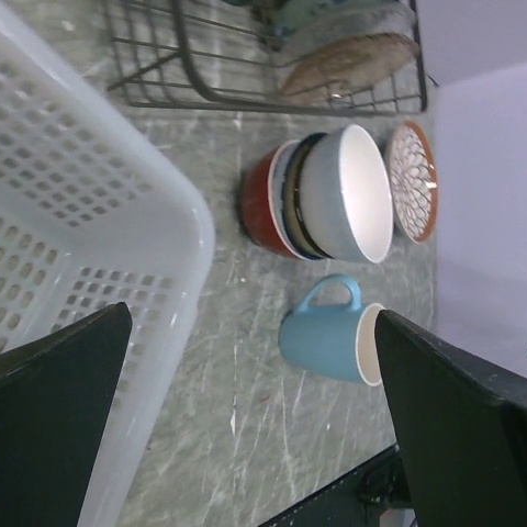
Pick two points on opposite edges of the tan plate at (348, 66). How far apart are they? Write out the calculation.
Real span ≈ 14.0 cm
Opposite edges: (282, 93), (413, 40)
Span in pixels = √((413 - 282)² + (93 - 40)²) = 141 px
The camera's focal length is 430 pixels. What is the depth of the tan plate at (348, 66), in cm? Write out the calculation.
Depth = focal length × real span / span in pixels = 430 × 14.0 / 141 = 42.7 cm
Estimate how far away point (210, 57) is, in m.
0.410
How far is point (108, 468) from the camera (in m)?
0.209
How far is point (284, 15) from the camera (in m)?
0.421
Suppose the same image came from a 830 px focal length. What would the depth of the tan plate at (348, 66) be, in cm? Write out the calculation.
Depth = focal length × real span / span in pixels = 830 × 14.0 / 141 = 82.4 cm
